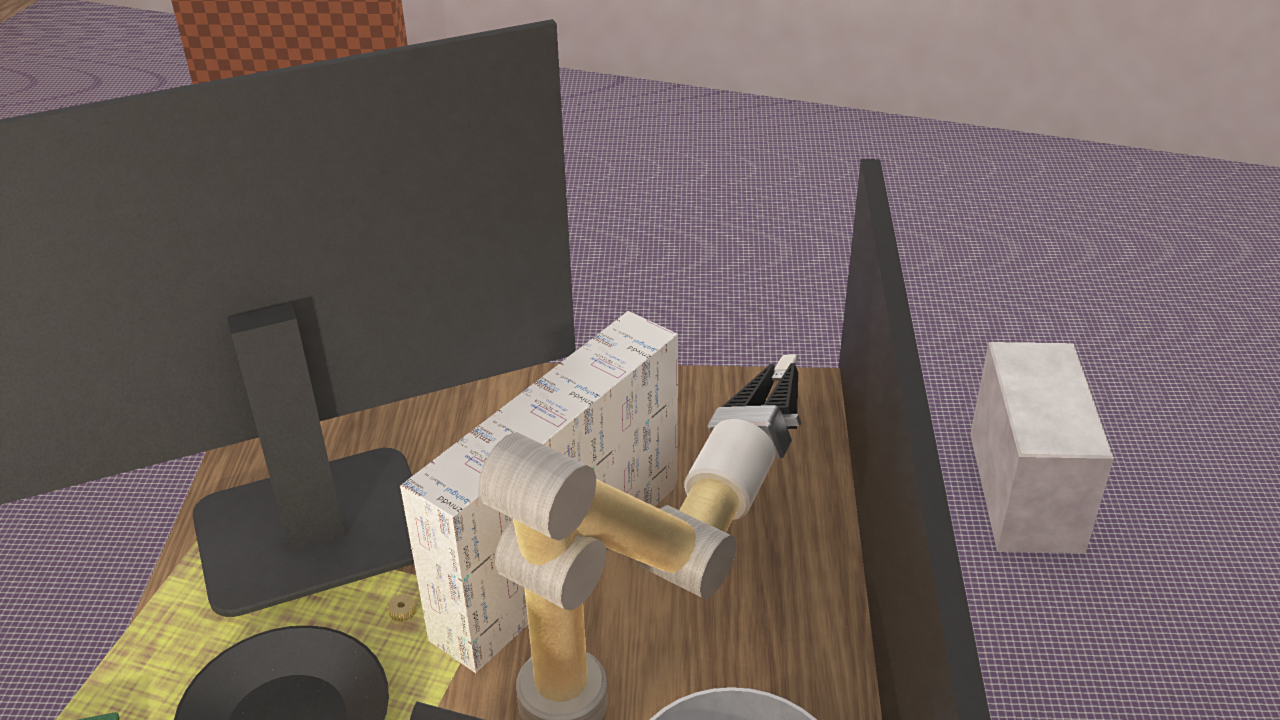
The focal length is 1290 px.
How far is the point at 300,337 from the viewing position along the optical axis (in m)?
1.12

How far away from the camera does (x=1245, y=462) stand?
2.55m

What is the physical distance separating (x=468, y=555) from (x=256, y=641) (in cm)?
23.9

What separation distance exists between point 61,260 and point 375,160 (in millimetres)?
259

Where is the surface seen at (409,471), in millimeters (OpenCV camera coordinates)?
(-241, 116, 1349)

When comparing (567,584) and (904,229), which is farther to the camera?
(904,229)

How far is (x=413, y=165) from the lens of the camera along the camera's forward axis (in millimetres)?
1095

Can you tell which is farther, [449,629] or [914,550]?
[449,629]

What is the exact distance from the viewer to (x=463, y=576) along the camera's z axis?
1.08 metres

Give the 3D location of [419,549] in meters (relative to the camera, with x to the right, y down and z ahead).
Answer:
(-0.188, 0.161, 1.101)

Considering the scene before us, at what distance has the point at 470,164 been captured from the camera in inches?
43.90

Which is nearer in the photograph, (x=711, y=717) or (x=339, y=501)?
(x=711, y=717)

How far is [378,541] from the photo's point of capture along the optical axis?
4.174ft

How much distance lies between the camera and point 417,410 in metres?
1.44

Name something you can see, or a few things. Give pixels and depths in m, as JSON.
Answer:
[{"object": "box", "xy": [570, 415], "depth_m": 1.126}, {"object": "USB stick", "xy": [783, 366], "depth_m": 1.294}]

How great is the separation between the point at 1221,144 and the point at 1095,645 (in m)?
1.79

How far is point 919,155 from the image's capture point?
11.462 ft

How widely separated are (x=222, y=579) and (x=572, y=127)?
2.56 meters
